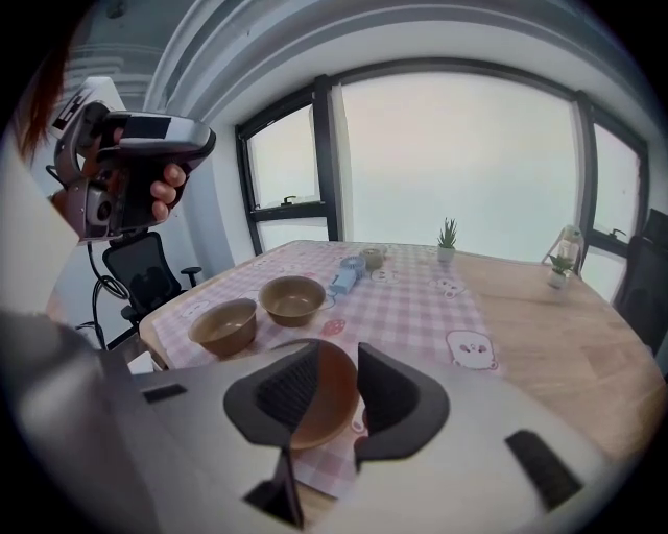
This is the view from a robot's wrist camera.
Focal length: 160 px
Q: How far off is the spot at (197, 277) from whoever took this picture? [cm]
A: 152.2cm.
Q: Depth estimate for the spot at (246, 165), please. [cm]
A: 117.4cm.
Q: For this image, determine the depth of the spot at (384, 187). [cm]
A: 87.1cm.
